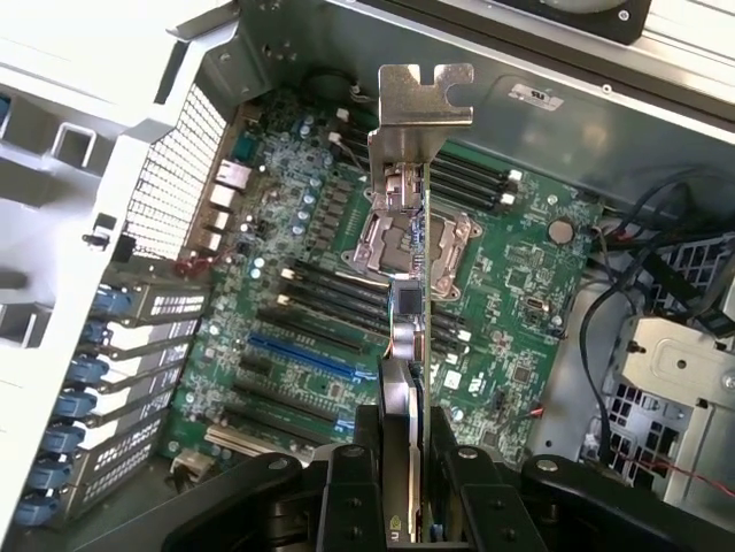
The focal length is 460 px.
Prompt: depth of the spot at (2,155)
Response: about 15.2 inches

Prompt: Is the spot at (280,239) more distant from the camera than 8.2 inches? (Y/N)
Response: Y

Prompt: Estimate, in the real 3D scene, the distance from the spot at (399,84) to the spot at (280,239).
Response: about 10.3 inches

